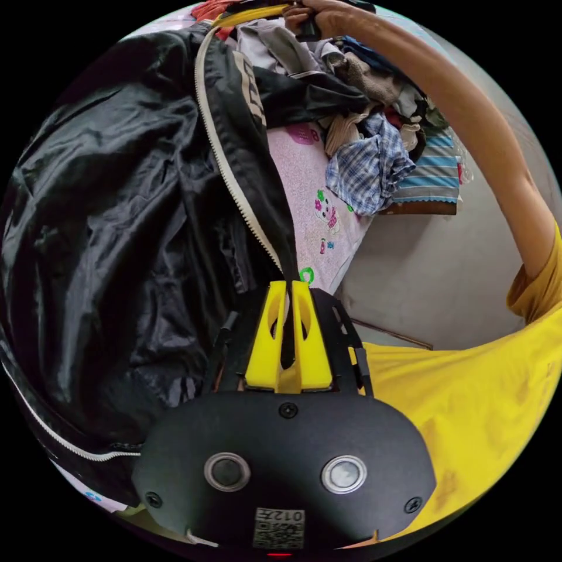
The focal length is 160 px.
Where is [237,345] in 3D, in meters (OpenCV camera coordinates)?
(-0.022, 0.028, 0.075)

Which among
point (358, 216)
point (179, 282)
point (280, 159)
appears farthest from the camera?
point (358, 216)

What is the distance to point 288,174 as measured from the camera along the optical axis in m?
0.27

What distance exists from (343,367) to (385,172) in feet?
2.29

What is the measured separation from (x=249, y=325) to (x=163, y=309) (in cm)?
10.0

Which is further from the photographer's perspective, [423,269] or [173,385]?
[423,269]

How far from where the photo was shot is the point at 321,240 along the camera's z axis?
375 millimetres

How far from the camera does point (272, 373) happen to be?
65 mm

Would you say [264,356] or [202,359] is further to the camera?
[202,359]

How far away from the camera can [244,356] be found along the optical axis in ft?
0.23

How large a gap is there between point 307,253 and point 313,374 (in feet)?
0.95

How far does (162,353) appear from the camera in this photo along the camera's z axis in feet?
0.41

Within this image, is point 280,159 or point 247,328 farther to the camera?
point 280,159

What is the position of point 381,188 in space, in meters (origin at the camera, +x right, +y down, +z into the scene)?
(0.398, -0.396, 0.523)

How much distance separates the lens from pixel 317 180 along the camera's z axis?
34.7cm

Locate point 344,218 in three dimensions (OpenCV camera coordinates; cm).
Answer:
(19.7, -22.1, 48.3)

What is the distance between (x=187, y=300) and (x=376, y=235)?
188.8 cm

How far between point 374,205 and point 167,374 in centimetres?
76.3

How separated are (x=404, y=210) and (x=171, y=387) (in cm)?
135.1

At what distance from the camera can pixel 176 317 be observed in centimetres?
13.3

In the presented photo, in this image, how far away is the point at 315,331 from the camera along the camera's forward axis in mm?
83

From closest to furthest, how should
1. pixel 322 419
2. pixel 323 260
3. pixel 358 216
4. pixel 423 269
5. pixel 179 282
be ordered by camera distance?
pixel 322 419
pixel 179 282
pixel 323 260
pixel 358 216
pixel 423 269

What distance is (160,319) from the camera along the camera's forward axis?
0.12 m
